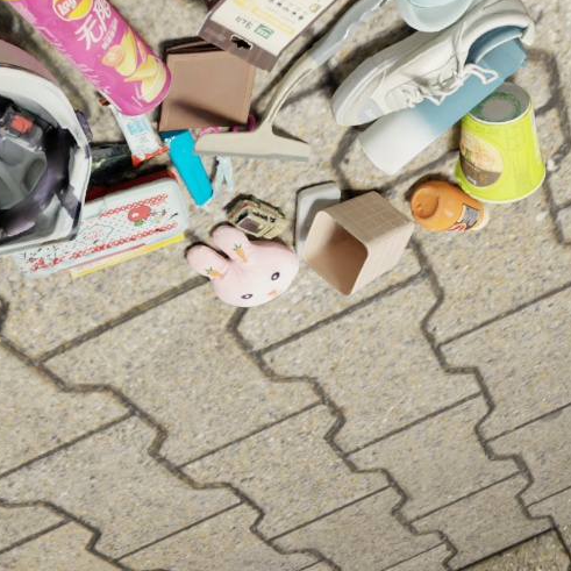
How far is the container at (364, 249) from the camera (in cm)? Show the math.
Endpoints: (387, 199), (323, 278)
True span ~ 13.1 cm
Span in pixels = sqrt((387 - 323)**2 + (278 - 199)**2) = 102 px
Focal length ~ 1070 px
Depth = focal length * true span / span in pixels = 1070 * 13.1 / 102 = 137.4 cm
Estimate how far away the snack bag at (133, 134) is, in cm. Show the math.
Endpoints: (99, 95), (137, 164)
True span ~ 8.5 cm
Span in pixels = sqrt((137 - 99)**2 + (164 - 95)**2) = 79 px
Depth = focal length * true span / span in pixels = 1070 * 8.5 / 79 = 115.1 cm
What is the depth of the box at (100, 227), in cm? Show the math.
Endpoints: (12, 258), (186, 198)
True span ~ 20.6 cm
Span in pixels = sqrt((186 - 12)**2 + (258 - 198)**2) = 184 px
Depth = focal length * true span / span in pixels = 1070 * 20.6 / 184 = 119.8 cm
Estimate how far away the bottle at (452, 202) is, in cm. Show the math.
Endpoints: (409, 207), (484, 207)
True span ~ 10.2 cm
Span in pixels = 484 - 409 = 75 px
Depth = focal length * true span / span in pixels = 1070 * 10.2 / 75 = 145.5 cm
